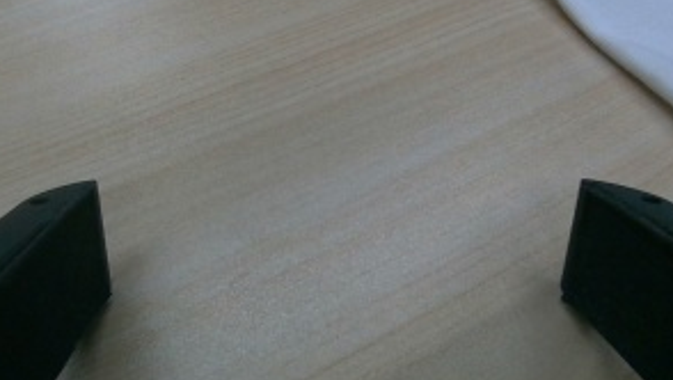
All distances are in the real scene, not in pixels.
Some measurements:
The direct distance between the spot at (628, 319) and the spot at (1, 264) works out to 87 mm.
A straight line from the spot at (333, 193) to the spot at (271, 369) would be 39 mm long.
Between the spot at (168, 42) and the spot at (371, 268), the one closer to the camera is the spot at (371, 268).
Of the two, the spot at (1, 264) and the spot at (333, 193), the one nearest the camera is the spot at (1, 264).
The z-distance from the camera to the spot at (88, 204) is 75 mm.
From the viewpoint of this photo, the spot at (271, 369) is 90 mm away.
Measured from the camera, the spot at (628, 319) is 78 mm away.
